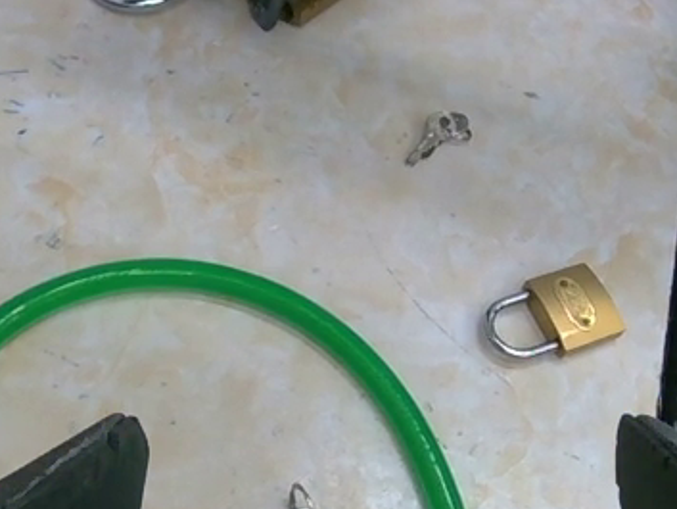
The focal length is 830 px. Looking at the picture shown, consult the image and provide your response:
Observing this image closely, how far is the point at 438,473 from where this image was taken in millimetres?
305

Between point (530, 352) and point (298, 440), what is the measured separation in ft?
0.340

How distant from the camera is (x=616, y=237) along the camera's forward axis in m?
0.387

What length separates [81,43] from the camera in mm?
424

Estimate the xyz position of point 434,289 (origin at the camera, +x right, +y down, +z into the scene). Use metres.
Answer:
(0.042, 0.015, 0.361)

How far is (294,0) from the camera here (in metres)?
0.443

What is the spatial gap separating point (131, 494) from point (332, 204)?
0.831 ft

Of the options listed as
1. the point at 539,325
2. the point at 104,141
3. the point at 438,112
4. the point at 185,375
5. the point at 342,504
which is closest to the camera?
the point at 342,504

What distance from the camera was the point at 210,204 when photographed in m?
0.377

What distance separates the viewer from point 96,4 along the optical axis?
0.440m

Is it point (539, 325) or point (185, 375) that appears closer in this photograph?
point (185, 375)

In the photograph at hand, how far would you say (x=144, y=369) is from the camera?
328mm

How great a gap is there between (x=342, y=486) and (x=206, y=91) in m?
0.208

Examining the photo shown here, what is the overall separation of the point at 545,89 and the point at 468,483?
0.221m

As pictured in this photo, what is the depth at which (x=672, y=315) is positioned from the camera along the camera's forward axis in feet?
1.216

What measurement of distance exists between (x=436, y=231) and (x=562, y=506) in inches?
5.29

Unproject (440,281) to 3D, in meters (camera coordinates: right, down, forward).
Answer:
(0.045, 0.012, 0.364)

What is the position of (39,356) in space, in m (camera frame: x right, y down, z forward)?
(-0.117, 0.040, 0.328)

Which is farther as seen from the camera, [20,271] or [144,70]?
[144,70]

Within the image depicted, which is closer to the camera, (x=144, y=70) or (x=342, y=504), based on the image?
(x=342, y=504)

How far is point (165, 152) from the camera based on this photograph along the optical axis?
0.390m

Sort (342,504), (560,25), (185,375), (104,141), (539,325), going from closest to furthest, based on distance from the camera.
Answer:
(342,504) < (185,375) < (539,325) < (104,141) < (560,25)

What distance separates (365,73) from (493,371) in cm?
17.3
